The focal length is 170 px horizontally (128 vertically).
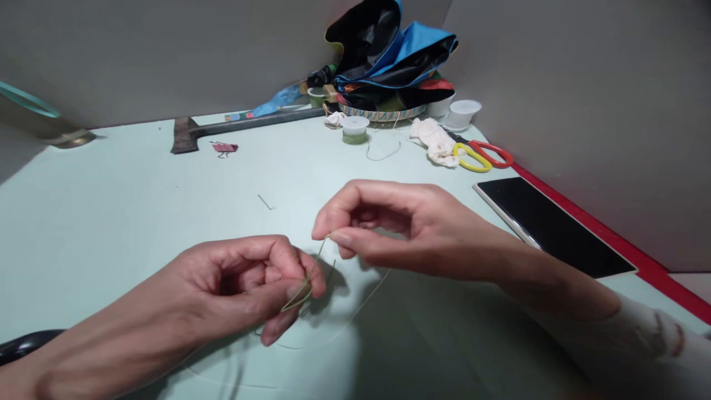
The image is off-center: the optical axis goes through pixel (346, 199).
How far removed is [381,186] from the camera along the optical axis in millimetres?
99

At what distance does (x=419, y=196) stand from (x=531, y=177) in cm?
31.3

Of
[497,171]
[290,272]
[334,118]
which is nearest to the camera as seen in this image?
[290,272]

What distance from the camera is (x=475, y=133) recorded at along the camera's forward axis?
33.1 cm

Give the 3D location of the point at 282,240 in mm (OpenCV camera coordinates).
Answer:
(-43, 37, 118)

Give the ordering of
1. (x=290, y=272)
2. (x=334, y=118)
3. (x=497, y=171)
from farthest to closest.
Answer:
(x=334, y=118) → (x=497, y=171) → (x=290, y=272)

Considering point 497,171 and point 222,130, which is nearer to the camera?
point 497,171

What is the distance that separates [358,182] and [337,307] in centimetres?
16.0

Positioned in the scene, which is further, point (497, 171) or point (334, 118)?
point (334, 118)

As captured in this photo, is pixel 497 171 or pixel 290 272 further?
pixel 497 171

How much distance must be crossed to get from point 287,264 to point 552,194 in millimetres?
369

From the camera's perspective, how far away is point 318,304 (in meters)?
0.166

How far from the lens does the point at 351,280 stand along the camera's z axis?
0.580 ft

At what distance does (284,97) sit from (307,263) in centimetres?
43.0

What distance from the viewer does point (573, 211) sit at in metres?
0.238

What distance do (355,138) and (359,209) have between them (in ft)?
0.756

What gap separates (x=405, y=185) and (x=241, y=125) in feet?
1.270

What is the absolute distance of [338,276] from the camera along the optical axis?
7.07 inches

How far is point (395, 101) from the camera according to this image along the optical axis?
32.1 centimetres

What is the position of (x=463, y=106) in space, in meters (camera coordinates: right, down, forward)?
(0.201, -0.213, 0.303)

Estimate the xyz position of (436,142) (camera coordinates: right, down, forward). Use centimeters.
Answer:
(14.8, -12.5, 28.9)

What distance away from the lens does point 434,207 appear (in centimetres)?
9.1

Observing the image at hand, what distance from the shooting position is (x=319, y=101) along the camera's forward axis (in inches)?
14.53
